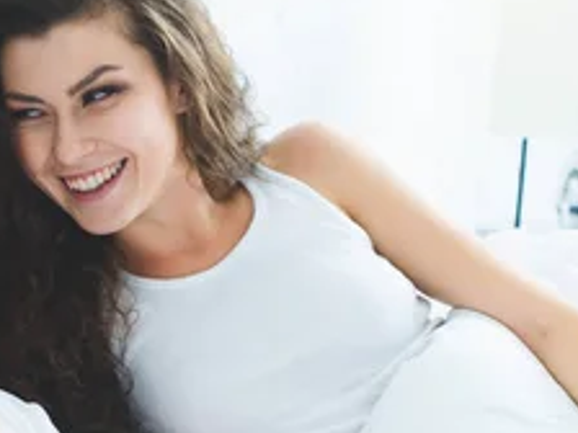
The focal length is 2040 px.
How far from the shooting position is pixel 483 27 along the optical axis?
11.3 ft

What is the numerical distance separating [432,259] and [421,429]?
260 millimetres

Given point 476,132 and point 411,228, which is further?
point 476,132

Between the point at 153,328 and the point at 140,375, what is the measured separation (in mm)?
49

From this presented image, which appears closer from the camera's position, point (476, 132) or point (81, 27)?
point (81, 27)

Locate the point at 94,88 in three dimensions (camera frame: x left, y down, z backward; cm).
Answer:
(19, -12, -195)

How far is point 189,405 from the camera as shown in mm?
2002

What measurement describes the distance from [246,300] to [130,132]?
0.22 meters

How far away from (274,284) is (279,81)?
2.80 feet

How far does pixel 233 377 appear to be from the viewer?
2013 millimetres

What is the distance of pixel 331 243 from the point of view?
6.88ft

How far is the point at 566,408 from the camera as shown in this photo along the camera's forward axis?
6.70 ft

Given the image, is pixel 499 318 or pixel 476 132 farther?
pixel 476 132

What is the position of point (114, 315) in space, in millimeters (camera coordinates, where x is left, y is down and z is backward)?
(174, 99, -2032)

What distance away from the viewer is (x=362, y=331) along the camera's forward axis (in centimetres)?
207

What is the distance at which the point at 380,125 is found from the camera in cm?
319

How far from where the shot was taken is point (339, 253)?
209 centimetres

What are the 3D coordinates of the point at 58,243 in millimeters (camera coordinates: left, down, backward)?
(233, 27, -2056)

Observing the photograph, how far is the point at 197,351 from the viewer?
79.5 inches

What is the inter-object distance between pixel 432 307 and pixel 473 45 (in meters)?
1.31

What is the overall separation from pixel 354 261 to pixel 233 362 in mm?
173
